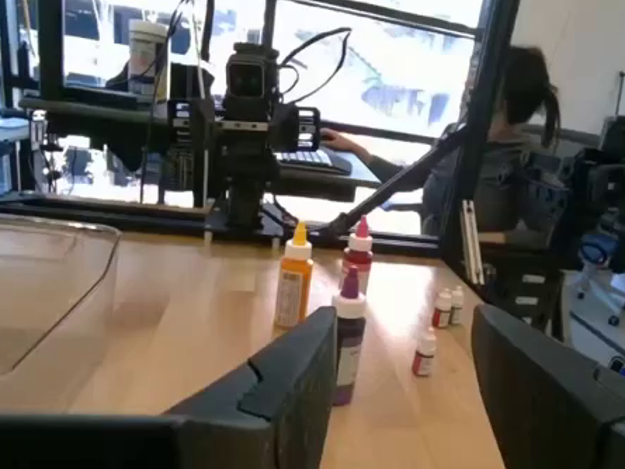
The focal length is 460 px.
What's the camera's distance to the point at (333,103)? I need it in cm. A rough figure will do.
about 298 cm

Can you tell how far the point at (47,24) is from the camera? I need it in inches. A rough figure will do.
about 39 in

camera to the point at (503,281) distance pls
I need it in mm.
about 804 mm

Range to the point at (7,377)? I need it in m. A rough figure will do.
about 0.38 m

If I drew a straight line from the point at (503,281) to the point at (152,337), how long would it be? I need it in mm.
about 613 mm

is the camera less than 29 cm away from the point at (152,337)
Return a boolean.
false

